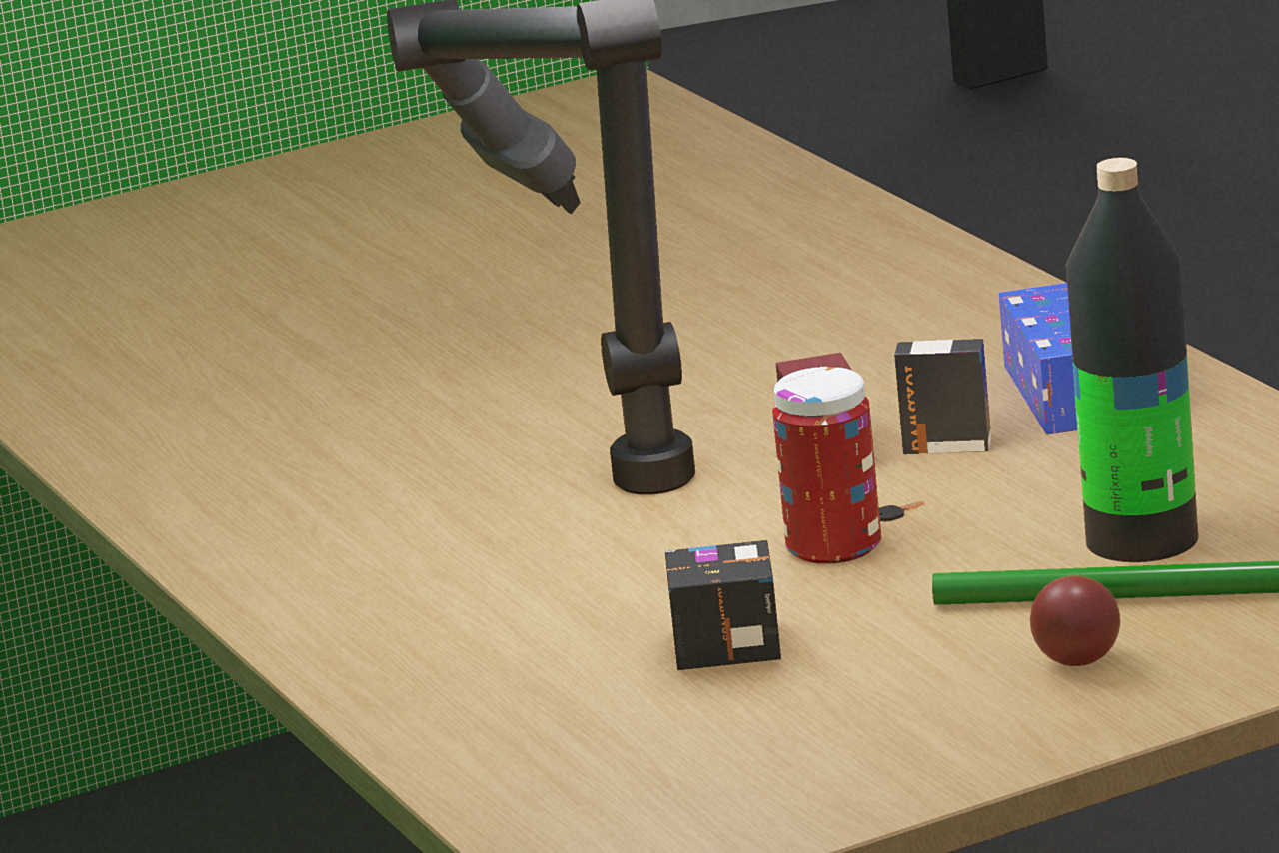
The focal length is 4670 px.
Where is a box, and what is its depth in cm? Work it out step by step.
Pixel: (722, 604)
Edges: (716, 545), (729, 664)
Apparent size = √((729 - 716)² + (664 - 545)²) = 120 px
Physical size ≈ 9.4 cm
Distance from the camera = focal length · physical size / apparent size = 4670 · 9.4 / 120 = 365.8 cm
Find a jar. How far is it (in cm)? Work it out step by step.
Pixel: (826, 465)
Edges: (817, 367), (835, 562)
Apparent size = √((835 - 817)² + (562 - 367)²) = 196 px
Physical size ≈ 15.4 cm
Distance from the camera = focal length · physical size / apparent size = 4670 · 15.4 / 196 = 366.9 cm
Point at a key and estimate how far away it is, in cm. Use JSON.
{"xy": [896, 511], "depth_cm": 374.4}
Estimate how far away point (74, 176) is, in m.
4.680
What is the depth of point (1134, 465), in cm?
358.0
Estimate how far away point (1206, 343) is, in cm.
575.0
